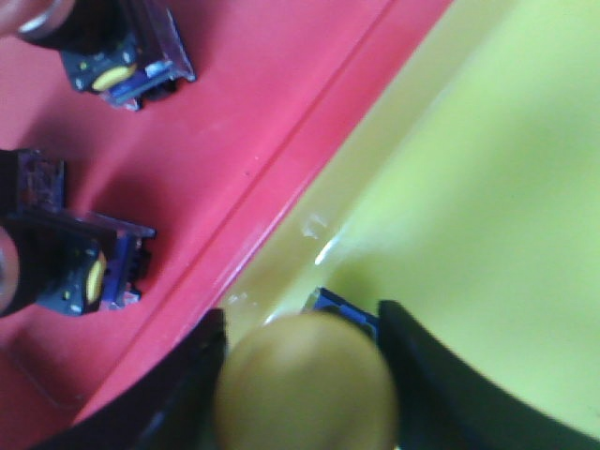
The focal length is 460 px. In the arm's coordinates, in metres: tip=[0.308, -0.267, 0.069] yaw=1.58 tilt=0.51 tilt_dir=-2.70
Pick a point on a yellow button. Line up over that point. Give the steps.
Yellow button: at (119, 74)
Going straight down, the gripper lands at: (308, 340)
Offset right in the image ≈ -0.060 m
Offset up in the image ≈ 0.080 m
Image right, in the arm's axes = (cos(yaw), sin(yaw)) = (cos(1.58), sin(1.58)) = (-0.009, 1.000)
Image up, in the arm's axes = (-sin(yaw), cos(yaw)) = (-1.000, -0.009)
Move = offset right × image right + offset up × image up = -0.060 × (-0.009, 1.000) + 0.080 × (-1.000, -0.009) = (-0.079, -0.061) m
New position = tip + move = (0.308, -0.267) + (-0.079, -0.061) = (0.229, -0.328) m
Distance to move = √((-0.079)² + (-0.061)²) = 0.100 m
Already lined up (within 0.02 m)? 0.100 ≥ 0.02, so no
